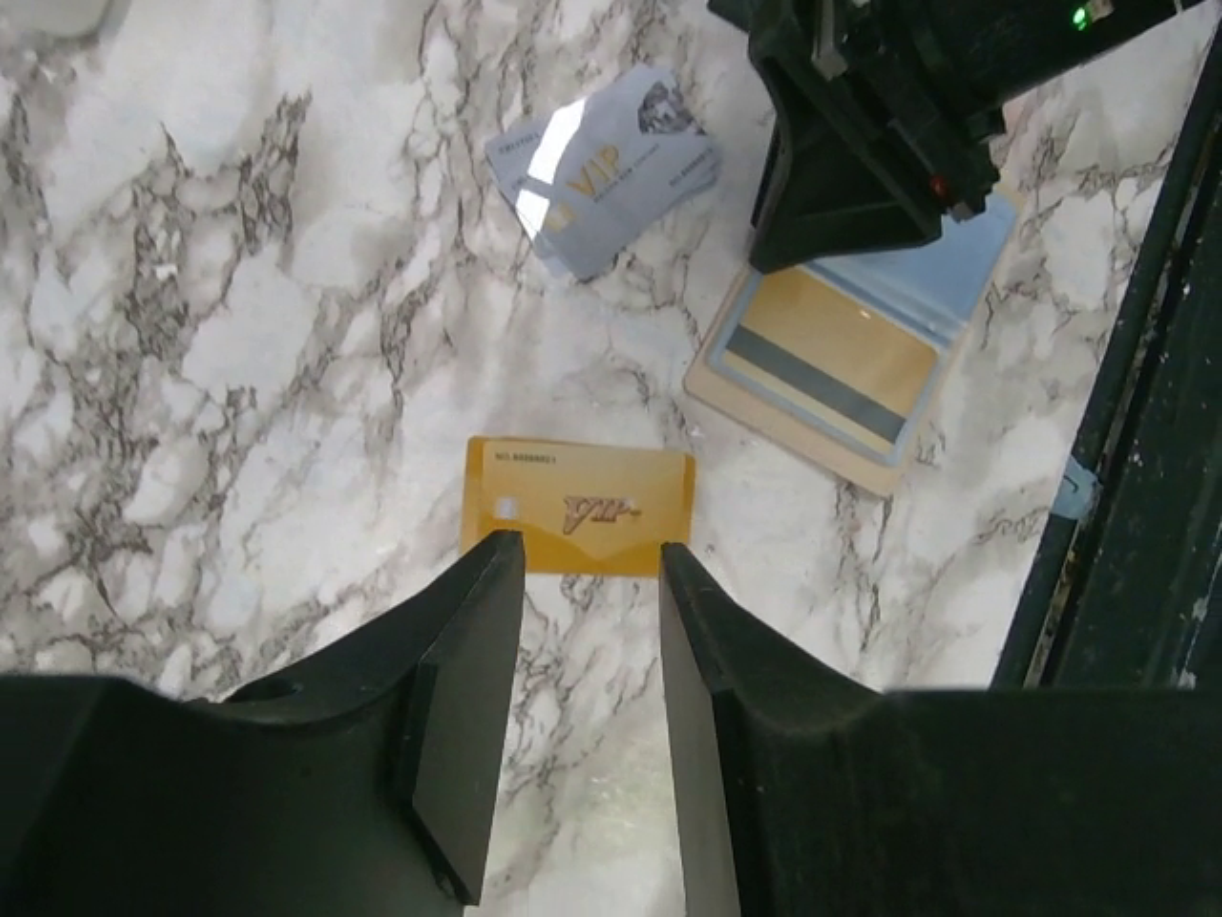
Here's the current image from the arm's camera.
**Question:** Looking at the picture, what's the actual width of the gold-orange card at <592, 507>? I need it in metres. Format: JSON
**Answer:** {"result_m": 0.053}

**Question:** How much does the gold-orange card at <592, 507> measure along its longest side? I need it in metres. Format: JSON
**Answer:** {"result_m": 0.095}

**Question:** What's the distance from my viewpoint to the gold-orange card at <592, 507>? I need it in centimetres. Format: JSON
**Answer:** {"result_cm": 31.7}

